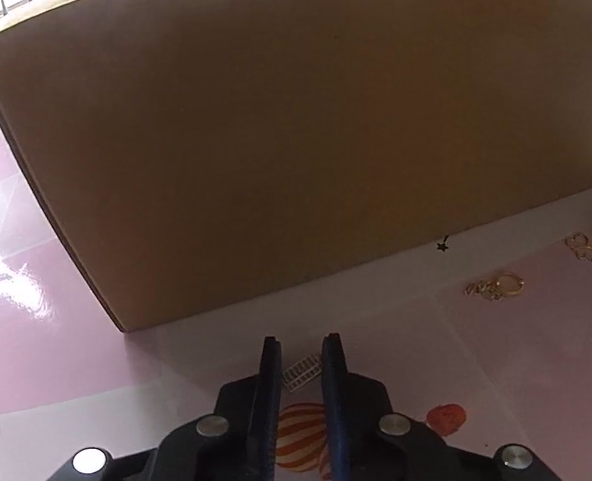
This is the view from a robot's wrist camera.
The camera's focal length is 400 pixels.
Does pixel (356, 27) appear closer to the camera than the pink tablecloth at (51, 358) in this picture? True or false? true
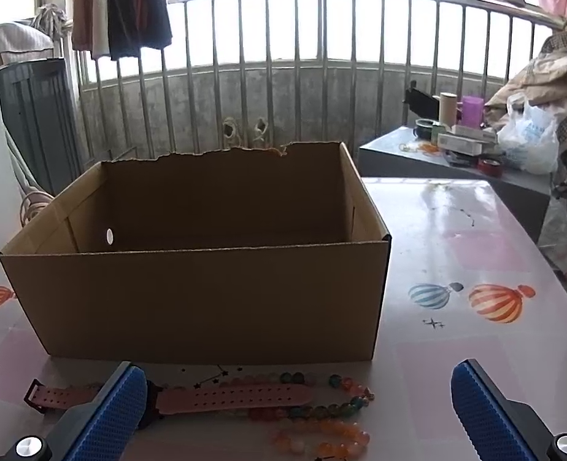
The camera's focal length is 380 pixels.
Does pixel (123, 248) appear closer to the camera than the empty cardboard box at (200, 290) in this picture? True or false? false
